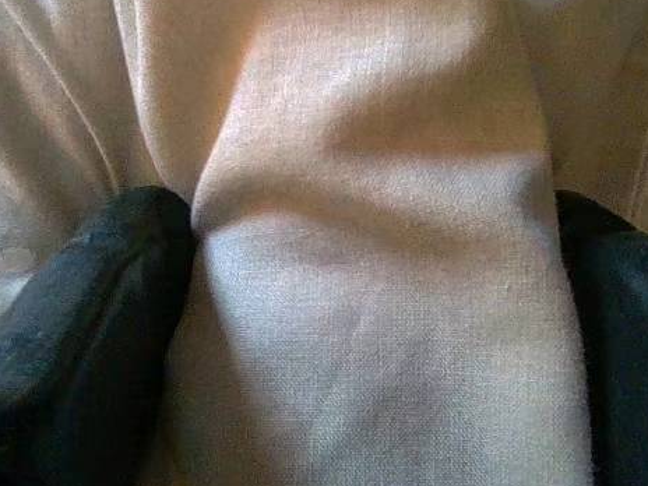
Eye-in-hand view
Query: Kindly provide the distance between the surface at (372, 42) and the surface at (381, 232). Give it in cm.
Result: approximately 2.5 cm
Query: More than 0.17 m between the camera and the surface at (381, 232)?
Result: no
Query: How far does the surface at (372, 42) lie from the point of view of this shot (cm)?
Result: approximately 7.3 cm
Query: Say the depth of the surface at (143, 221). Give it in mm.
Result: approximately 79 mm
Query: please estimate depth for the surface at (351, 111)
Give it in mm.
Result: approximately 73 mm
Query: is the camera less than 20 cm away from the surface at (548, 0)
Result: yes
